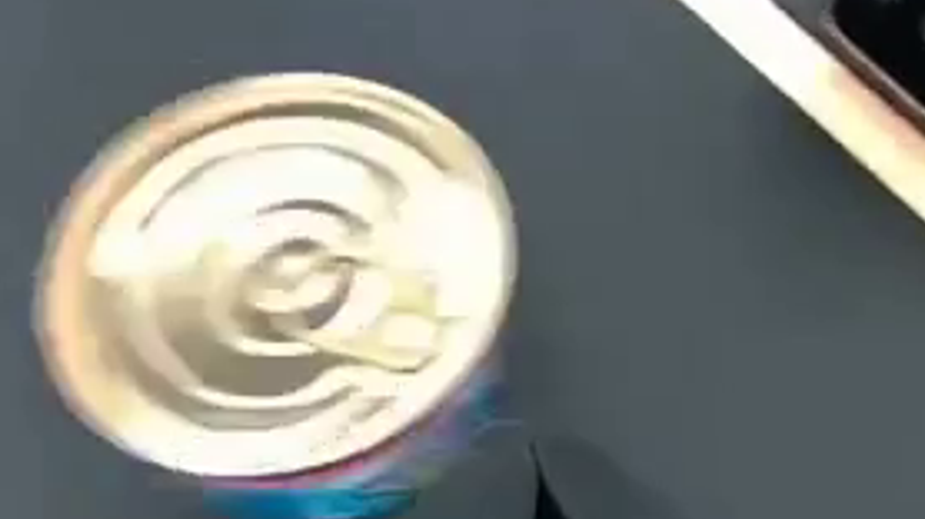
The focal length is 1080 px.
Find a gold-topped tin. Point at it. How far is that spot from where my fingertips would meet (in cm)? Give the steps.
Where the fingertips would meet: pixel (524, 488), depth: about 11.0 cm
Gold-topped tin: pixel (277, 271), depth: about 20.3 cm
Forward = object depth - fingertip depth = 20.3 - 11.0 = 9.3 cm
Right of the fingertips: about -3.8 cm
Down from the fingertips: about -2.5 cm
Total distance = sqrt(forward^2 + right^2 + down^2) = sqrt(9.3^2 + (-3.8)^2 + (-2.5)^2) = 10.4 cm
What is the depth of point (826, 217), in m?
0.241
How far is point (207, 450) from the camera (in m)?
0.183
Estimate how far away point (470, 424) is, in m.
0.209
